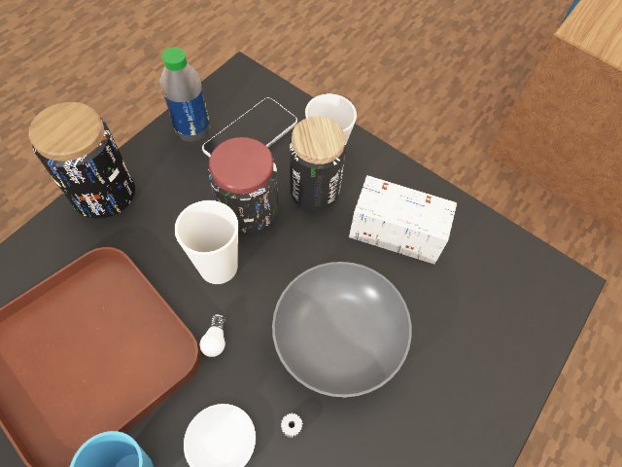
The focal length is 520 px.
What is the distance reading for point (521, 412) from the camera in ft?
2.11

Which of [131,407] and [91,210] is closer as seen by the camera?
[131,407]

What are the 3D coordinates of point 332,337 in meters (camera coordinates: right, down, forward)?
(0.029, 0.135, 0.679)

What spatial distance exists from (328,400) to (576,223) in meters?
1.38

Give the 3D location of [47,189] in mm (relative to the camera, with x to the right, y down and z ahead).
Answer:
(-815, -137, 1681)

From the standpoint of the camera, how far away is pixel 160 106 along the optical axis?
185.3 cm

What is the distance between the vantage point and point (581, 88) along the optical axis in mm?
1391

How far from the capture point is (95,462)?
1.840 ft

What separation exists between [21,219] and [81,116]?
1.14 meters

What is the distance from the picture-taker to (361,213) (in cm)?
68.6

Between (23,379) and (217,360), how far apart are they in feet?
0.73

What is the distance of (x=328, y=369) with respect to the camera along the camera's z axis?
65.8cm

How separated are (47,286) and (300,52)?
5.082 feet

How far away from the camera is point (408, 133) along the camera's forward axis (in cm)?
183.8

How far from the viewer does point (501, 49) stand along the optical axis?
81.18 inches

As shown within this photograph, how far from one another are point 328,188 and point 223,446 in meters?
0.35

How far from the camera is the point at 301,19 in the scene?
2.09 metres

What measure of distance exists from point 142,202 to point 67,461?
1.125ft

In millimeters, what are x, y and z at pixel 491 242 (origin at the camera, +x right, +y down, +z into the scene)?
(268, 14, 757)
